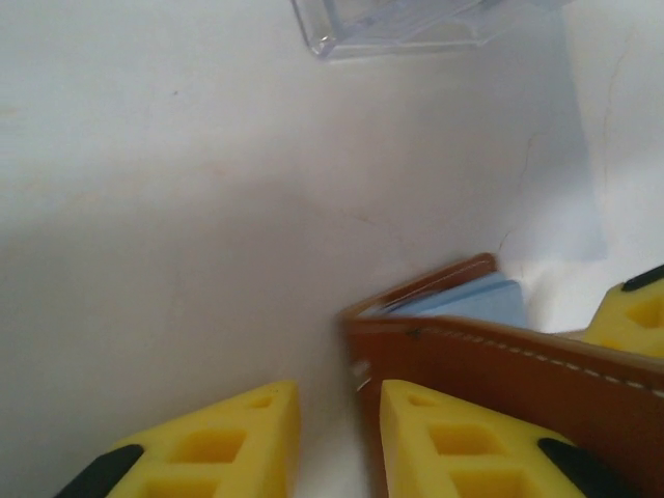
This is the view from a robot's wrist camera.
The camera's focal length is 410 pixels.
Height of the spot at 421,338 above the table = 30 mm
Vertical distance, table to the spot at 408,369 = 24 mm
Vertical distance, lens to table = 87 mm
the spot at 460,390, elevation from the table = 38 mm
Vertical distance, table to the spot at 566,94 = 0 mm
